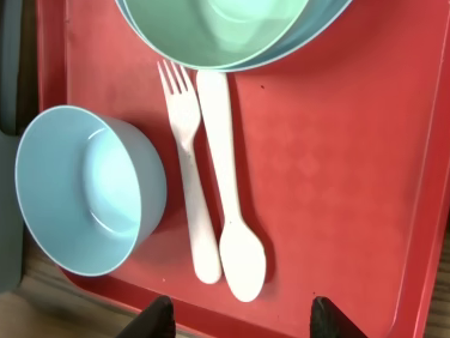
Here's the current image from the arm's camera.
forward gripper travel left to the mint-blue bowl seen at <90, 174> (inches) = 8.5
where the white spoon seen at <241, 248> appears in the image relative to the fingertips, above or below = above
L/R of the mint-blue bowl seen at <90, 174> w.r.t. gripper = left
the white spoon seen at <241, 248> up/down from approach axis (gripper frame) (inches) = 3.3 down
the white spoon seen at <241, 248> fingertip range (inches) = 6.6
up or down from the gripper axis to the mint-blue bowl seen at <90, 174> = down
